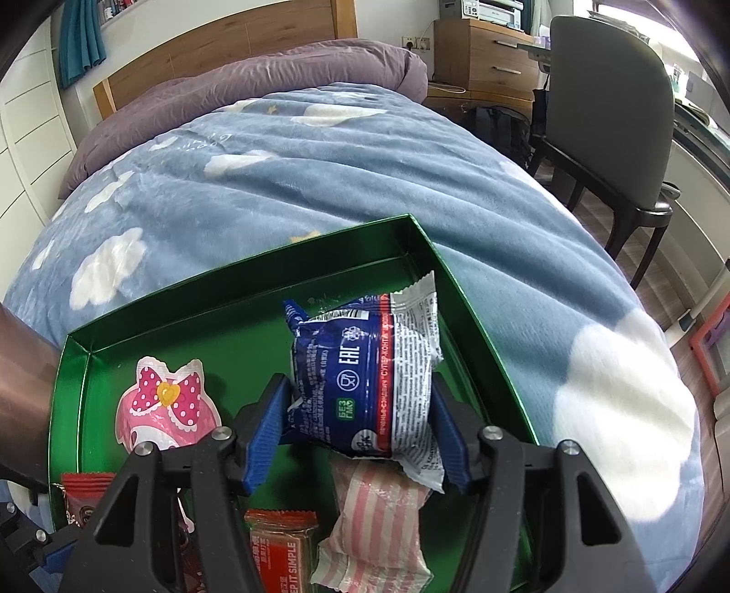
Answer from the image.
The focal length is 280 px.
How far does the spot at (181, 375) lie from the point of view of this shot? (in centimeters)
14.3 centimeters
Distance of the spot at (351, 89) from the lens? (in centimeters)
62.3 centimeters
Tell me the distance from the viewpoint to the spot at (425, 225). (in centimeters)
19.5 centimeters
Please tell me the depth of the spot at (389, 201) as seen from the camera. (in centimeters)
21.4 centimeters
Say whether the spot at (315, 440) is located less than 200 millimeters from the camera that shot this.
yep
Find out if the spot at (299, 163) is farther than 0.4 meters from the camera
nope
